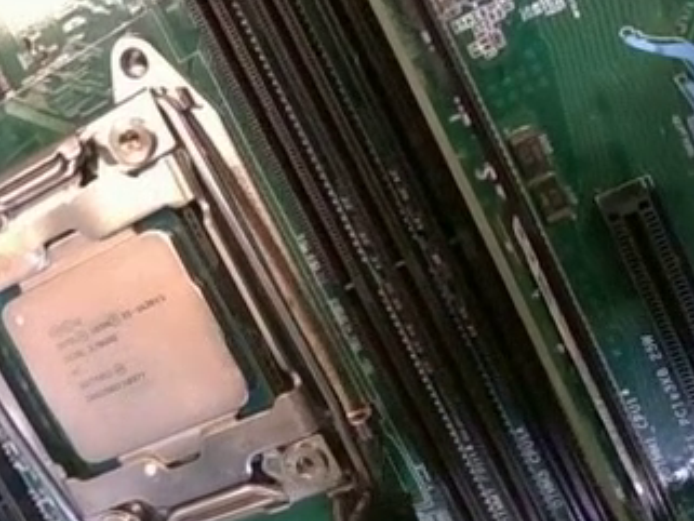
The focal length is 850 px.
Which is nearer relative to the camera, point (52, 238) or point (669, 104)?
point (669, 104)

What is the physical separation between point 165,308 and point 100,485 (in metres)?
0.044

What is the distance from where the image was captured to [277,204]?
0.155 metres

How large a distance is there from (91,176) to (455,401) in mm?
80

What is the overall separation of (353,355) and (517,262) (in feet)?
0.116

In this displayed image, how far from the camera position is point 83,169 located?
15.9 cm

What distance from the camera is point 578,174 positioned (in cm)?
14.5

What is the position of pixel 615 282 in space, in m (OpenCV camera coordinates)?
(0.046, 0.004, 0.148)

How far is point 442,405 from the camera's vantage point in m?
0.158

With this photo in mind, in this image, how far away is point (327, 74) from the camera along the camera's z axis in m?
0.144

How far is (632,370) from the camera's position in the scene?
152mm

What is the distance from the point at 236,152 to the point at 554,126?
56 mm

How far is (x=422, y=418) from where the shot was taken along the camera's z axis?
159mm

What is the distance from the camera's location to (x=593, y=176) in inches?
5.70

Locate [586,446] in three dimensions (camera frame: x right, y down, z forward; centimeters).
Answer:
(4.3, 3.3, 15.4)

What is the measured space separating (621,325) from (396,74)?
58 millimetres

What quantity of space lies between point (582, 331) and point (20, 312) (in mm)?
107

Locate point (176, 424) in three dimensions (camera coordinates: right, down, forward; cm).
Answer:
(-3.4, 3.2, 16.6)

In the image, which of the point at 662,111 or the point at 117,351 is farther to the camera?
the point at 117,351

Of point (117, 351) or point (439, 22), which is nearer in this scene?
point (439, 22)

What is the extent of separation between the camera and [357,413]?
16.1cm
